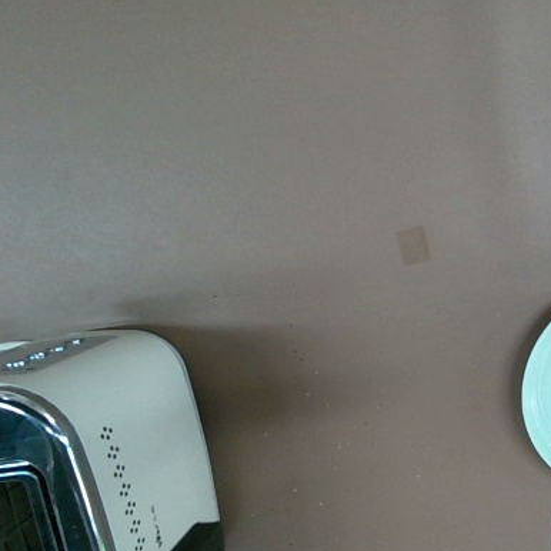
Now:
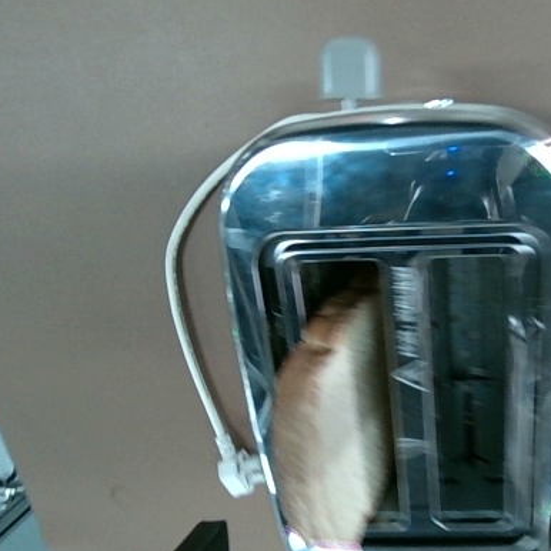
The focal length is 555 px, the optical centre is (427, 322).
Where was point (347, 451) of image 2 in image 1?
out of view
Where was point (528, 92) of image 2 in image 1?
[181, 314]
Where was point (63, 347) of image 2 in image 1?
out of view
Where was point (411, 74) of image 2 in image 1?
[91, 308]
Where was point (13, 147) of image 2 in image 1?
out of view
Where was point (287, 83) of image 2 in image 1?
out of view
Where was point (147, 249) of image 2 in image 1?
out of view
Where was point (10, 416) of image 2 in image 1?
out of view
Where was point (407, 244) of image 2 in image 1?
out of view
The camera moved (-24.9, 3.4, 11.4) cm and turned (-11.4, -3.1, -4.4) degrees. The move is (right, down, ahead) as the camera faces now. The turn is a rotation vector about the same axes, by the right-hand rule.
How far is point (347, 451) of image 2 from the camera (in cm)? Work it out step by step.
Same point in image 1: out of view, so can't triangulate
Estimated depth ≈ 23.0 cm
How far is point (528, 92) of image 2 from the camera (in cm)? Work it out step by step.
Same point in image 1: (181, 314)
Lens distortion: small
Without the rotation = (181, 314) rotated by (11.4, 3.1, 4.4) degrees = (216, 185)
Shift in x = 216 - 528 = -312 px
Pixels from centre = 216 - 427 = -211 px
Depth = (focal length · move right - pixels from centre · move ahead) / shift = (555 · (-24.9) - (-211) · 11.4) / (-312) = (-13819.5 - (-2405.4)) / (-312) = -11414.1 / (-312) = 36.6 cm
